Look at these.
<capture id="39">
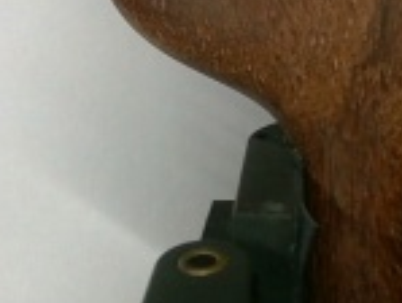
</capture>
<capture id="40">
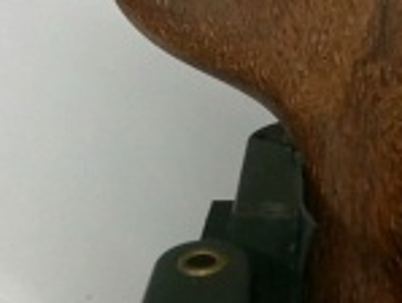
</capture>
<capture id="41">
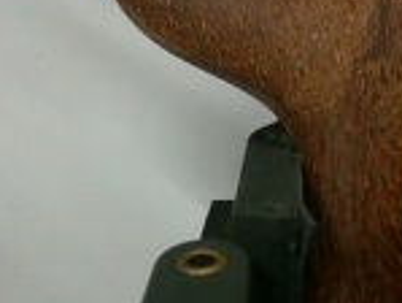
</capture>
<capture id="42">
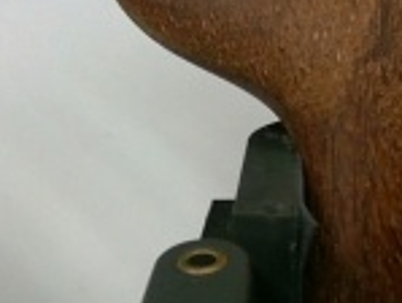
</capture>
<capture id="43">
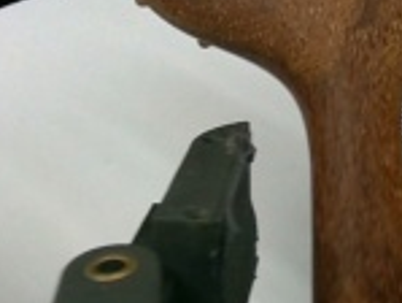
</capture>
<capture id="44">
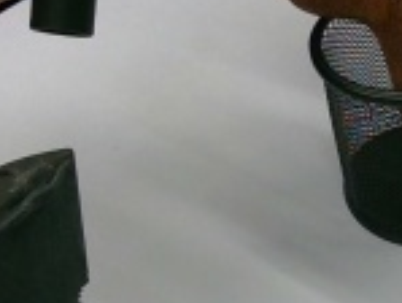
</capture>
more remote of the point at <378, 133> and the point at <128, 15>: The point at <128, 15>.
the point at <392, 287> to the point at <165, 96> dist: 216 millimeters.
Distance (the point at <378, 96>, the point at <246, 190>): 133 millimeters.
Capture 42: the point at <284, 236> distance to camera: 72 millimeters.
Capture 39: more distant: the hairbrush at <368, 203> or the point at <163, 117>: The point at <163, 117>.
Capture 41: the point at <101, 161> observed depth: 312 millimeters.
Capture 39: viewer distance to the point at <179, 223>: 152 millimeters.
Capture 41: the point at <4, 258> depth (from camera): 281 millimeters.
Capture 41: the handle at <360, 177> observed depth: 78 millimeters.
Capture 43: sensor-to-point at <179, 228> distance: 75 millimeters.
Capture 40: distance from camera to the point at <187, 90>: 226 millimeters.
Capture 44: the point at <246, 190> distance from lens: 333 millimeters.
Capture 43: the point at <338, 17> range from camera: 102 millimeters.
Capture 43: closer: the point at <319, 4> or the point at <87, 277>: The point at <87, 277>.
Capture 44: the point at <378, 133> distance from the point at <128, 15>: 332 millimeters.
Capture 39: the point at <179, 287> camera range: 66 millimeters.
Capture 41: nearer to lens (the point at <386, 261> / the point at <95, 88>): The point at <386, 261>.
